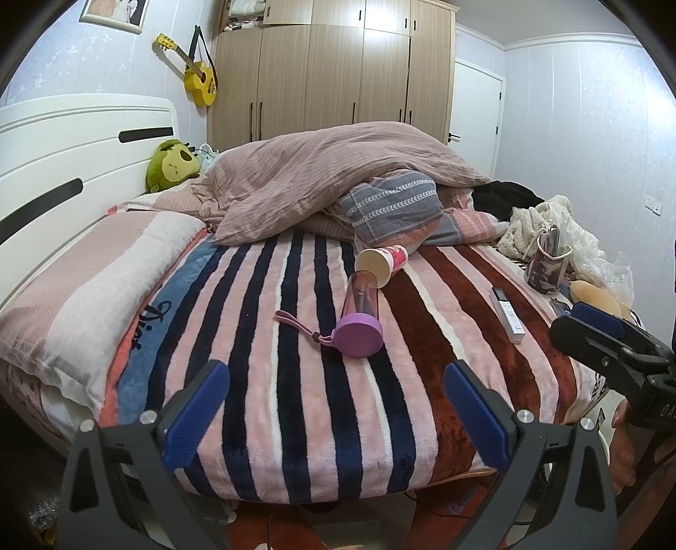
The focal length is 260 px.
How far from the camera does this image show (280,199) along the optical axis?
0.670m

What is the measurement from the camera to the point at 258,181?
0.774 meters

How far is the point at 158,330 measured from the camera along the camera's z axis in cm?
36.7

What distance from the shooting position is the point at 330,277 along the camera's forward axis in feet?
1.812

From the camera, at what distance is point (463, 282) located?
0.551 meters

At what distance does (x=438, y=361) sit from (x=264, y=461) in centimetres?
28.1

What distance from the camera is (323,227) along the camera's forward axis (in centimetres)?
75.4

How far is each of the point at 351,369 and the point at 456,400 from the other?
0.278m

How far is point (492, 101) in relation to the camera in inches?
82.99

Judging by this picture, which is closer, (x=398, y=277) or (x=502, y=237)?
(x=398, y=277)

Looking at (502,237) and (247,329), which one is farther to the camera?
(502,237)

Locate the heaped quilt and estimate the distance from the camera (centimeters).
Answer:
(321, 178), 66.0 centimeters

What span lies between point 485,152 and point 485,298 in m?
3.011

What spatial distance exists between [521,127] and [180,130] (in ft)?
10.761

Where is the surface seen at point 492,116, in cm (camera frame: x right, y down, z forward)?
(190.1, -206.4, 222.6)

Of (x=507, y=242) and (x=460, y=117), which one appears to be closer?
(x=507, y=242)

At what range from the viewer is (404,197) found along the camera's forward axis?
596mm

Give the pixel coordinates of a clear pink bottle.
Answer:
(359,313)

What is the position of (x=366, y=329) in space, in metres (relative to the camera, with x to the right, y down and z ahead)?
(0.041, 0.059, 0.350)
